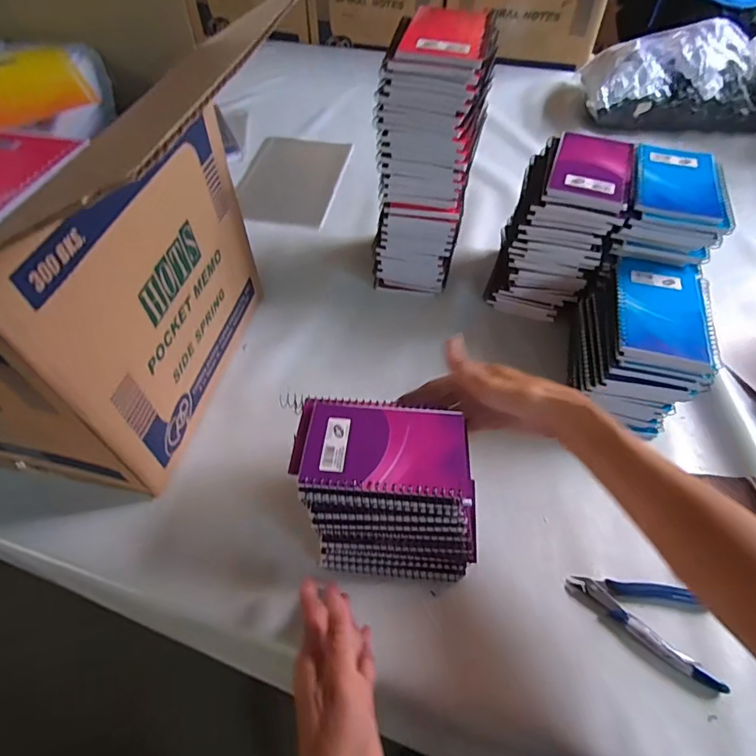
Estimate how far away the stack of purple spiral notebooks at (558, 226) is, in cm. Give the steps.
Endpoints: (599, 136), (528, 318)
True span ≈ 24.5 cm
Apparent span = sqrt((599 - 528)^2 + (318 - 136)^2) = 195 px
Focal length ≈ 460 px
Distance = focal length * true span / apparent span = 460 * 24.5 / 195 = 57.8 cm
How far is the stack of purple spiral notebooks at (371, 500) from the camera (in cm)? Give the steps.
Endpoints: (289, 474), (472, 476)
True span ≈ 16.2 cm
Apparent span = sqrt((472 - 289)^2 + (476 - 474)^2) = 183 px
Distance = focal length * true span / apparent span = 460 * 16.2 / 183 = 40.7 cm
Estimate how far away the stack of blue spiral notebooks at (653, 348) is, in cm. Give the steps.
Endpoints: (643, 260), (643, 436)
True span ≈ 19.5 cm
Apparent span = 436 - 260 = 176 px
Distance = focal length * true span / apparent span = 460 * 19.5 / 176 = 51.0 cm
